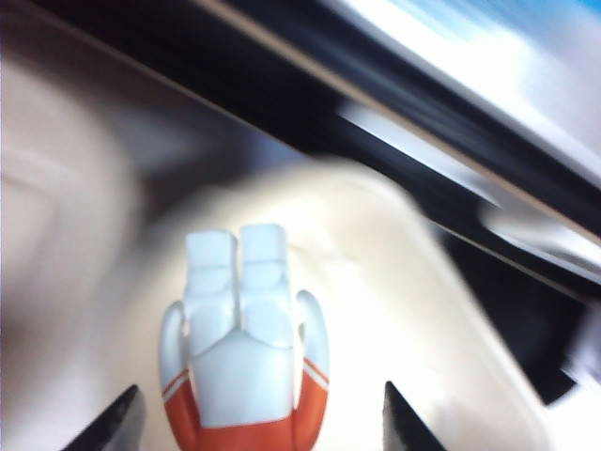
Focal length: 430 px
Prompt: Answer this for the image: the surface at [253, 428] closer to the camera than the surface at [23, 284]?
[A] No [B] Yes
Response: [B] Yes

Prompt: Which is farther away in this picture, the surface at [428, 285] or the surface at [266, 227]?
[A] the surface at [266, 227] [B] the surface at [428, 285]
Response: [B] the surface at [428, 285]

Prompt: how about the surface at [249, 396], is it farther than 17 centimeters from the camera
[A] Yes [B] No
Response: [B] No

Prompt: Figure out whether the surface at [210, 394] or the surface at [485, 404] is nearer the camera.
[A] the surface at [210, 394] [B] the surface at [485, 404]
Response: [A] the surface at [210, 394]

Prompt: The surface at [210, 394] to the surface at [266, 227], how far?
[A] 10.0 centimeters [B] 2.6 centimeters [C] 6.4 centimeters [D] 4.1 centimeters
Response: [D] 4.1 centimeters

